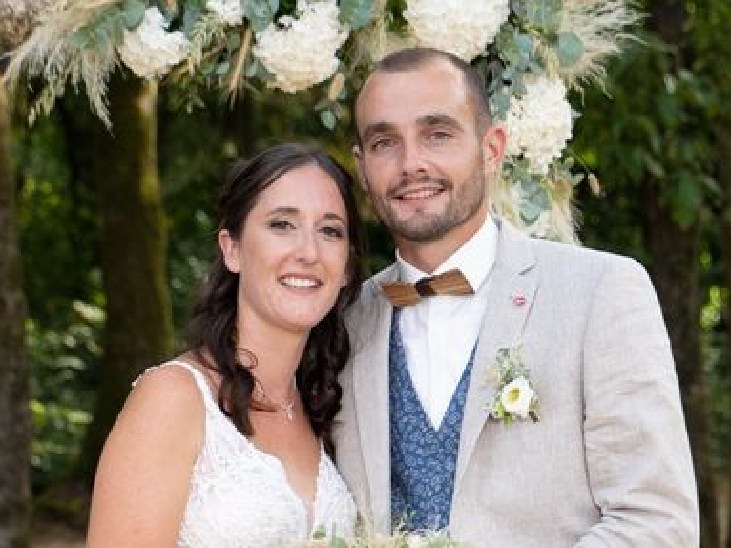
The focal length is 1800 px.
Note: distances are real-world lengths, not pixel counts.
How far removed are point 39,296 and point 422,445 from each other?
17.9m

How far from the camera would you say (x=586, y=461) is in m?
3.83

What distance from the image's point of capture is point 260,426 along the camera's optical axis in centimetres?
422

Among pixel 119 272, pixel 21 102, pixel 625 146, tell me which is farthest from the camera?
pixel 21 102

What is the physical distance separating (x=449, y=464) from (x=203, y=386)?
1.99ft

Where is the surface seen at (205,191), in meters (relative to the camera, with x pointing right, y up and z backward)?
(-1.83, 0.94, -20.54)

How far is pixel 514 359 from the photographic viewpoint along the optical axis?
151 inches

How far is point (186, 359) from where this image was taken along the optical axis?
13.8 ft

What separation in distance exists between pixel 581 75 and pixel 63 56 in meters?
1.44

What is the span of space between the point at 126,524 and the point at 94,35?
4.40ft

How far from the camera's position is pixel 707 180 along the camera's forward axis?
31.5 ft

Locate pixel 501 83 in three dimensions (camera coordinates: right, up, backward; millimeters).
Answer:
(357, 503, -4763)

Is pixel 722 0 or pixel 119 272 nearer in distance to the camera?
pixel 722 0

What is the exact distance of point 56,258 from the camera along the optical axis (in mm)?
21892

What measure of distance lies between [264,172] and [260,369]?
0.47 m

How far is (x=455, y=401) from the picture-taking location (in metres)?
3.95

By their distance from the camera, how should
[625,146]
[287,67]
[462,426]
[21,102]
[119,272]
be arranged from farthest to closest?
[21,102], [119,272], [625,146], [287,67], [462,426]

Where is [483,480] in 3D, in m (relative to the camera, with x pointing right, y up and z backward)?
(0.25, -0.44, -3.84)

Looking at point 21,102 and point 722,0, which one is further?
point 21,102

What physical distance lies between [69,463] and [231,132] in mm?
3748

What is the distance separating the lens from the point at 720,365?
68.4ft

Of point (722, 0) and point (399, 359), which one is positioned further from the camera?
point (722, 0)

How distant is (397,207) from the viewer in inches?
159
